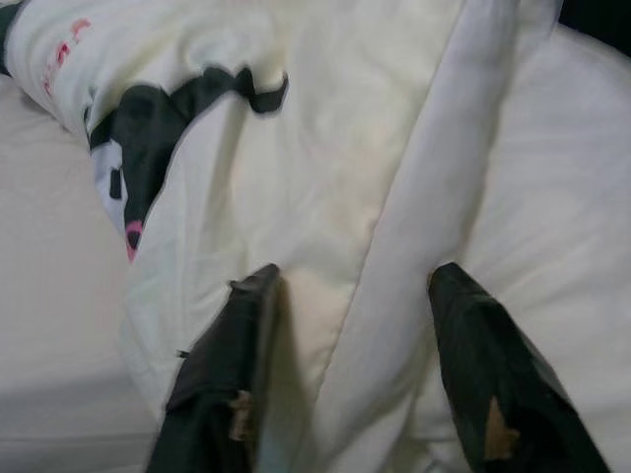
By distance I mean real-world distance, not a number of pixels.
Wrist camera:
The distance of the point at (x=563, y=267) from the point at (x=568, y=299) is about 0.01m.
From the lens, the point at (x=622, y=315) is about 0.11m away.
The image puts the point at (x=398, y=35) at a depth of 0.15m.
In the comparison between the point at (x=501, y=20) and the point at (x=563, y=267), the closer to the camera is the point at (x=563, y=267).
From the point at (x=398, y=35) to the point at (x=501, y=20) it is 0.04m.
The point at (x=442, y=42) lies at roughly 0.14m from the camera.
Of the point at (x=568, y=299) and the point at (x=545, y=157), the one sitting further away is the point at (x=545, y=157).
